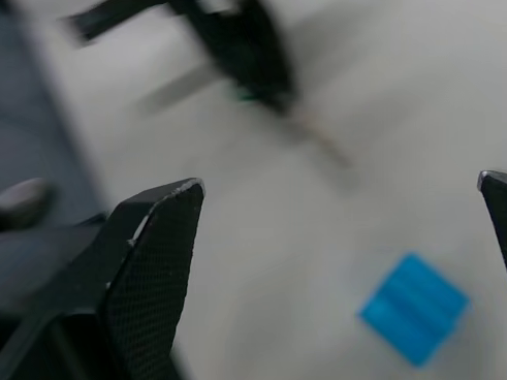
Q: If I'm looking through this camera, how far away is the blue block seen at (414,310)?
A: 5.6 in
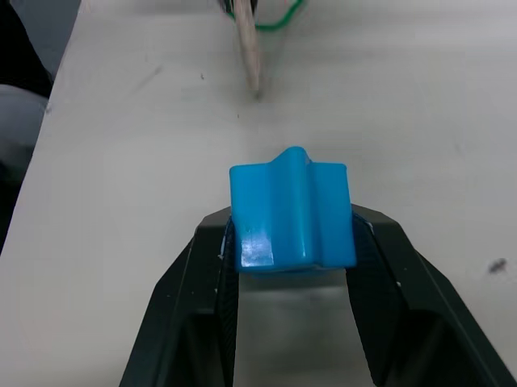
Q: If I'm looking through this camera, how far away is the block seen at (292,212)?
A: 2.9 in
